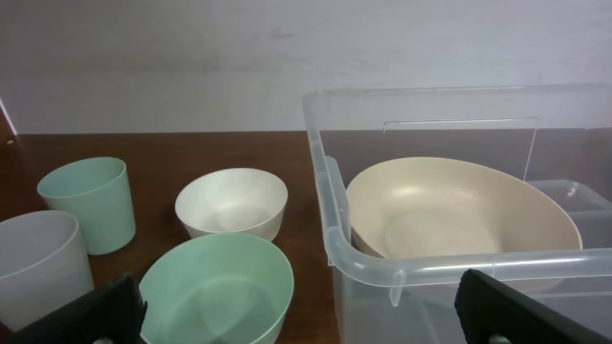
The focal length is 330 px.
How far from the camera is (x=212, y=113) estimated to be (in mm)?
620

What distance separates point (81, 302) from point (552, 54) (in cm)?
72.0

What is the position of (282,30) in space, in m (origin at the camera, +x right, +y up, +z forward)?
(-0.039, 0.236, 0.547)

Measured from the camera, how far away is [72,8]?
53.5 centimetres

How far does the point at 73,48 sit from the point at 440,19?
2.046 ft

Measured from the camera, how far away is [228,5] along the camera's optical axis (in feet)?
1.740

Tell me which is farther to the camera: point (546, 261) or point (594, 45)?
point (594, 45)

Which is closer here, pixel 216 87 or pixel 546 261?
pixel 546 261

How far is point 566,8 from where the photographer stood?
52.9 centimetres

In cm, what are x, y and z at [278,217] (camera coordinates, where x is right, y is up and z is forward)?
(-2.8, -4.6, 33.9)

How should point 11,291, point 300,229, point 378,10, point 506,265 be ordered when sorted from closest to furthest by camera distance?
1. point 506,265
2. point 11,291
3. point 300,229
4. point 378,10

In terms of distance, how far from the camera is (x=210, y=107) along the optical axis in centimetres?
61.4

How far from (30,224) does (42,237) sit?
14 millimetres

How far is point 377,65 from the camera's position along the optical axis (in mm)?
575

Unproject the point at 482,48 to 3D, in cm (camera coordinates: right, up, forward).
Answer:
(29.9, 21.0, 56.0)

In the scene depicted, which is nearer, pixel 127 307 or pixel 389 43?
pixel 127 307

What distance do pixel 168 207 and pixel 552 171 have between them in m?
0.507

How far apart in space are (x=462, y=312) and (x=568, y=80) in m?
0.681

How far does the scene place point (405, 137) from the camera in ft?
1.340

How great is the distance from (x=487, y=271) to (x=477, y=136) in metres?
0.303

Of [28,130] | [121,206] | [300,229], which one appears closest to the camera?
[121,206]

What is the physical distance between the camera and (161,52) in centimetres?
56.7

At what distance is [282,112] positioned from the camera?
618mm
